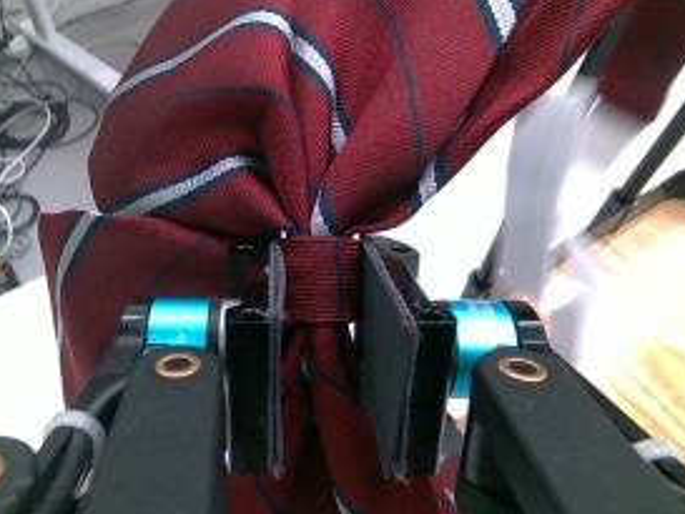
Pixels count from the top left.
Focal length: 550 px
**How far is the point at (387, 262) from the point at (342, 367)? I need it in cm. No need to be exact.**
2 centimeters

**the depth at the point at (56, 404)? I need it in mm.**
223 millimeters

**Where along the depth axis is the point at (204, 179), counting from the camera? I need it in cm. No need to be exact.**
8 centimeters

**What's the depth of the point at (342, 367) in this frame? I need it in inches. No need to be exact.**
4 inches

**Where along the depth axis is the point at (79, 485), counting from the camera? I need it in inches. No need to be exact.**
2 inches

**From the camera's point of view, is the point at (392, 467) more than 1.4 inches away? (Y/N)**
Y

